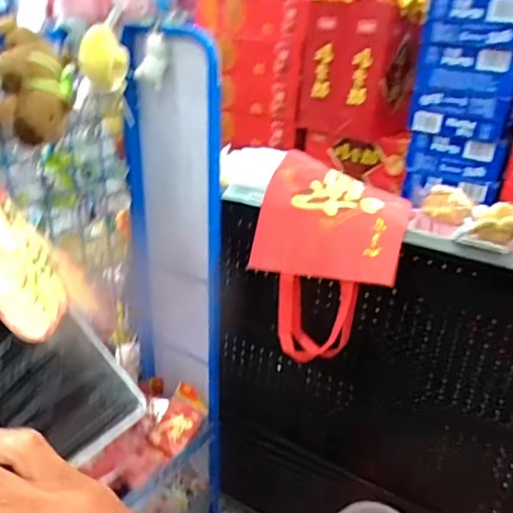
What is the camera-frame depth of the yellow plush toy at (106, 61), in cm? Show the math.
Edges: (103, 22), (103, 93)
True size across the view ≈ 11.6 cm
Size in pixels = 93 - 22 = 71 px
Focal length ≈ 570 px
Depth = focal length * true size / size in pixels = 570 * 11.6 / 71 = 93.1 cm
